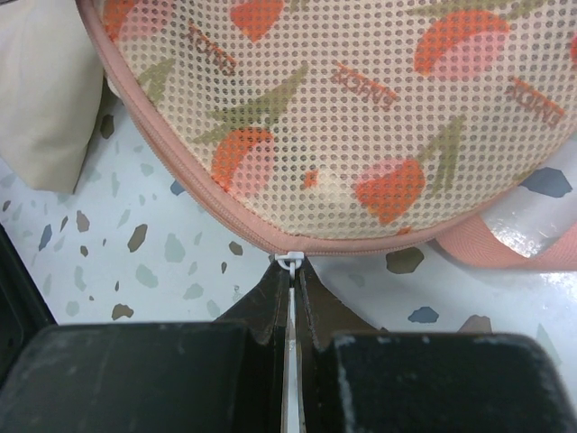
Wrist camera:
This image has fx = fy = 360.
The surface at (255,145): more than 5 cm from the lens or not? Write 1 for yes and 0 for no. 1
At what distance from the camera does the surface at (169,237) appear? Approx. 21.4 cm
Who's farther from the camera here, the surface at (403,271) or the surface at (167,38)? The surface at (403,271)
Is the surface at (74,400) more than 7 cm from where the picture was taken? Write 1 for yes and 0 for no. 0
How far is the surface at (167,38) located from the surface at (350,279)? Approx. 11.9 cm
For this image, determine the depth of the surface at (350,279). Approx. 16.1 cm
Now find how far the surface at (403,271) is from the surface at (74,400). Approx. 13.8 cm
